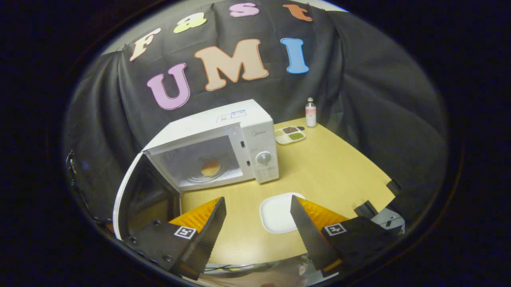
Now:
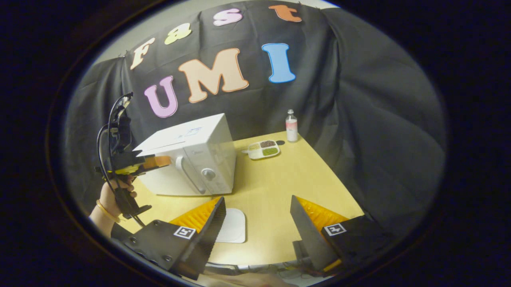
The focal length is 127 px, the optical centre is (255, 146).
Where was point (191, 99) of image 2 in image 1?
[208, 87]
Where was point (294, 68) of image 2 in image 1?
[307, 61]
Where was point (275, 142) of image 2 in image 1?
[297, 128]
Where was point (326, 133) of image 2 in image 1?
[333, 120]
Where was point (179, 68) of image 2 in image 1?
[195, 55]
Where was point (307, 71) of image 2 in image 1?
[319, 65]
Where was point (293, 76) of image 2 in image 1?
[307, 68]
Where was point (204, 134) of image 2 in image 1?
[258, 115]
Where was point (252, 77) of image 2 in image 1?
[271, 67]
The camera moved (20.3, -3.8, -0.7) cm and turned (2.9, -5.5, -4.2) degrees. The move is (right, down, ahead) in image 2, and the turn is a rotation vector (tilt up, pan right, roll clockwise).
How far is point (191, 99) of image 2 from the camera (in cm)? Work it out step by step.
Match in image 1: (208, 87)
Lens distortion: too large to triangulate
Depth by eye ≈ 64.1 cm
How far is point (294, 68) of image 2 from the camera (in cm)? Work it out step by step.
Match in image 1: (307, 61)
Lens distortion: too large to triangulate
Depth by eye ≈ 58.5 cm
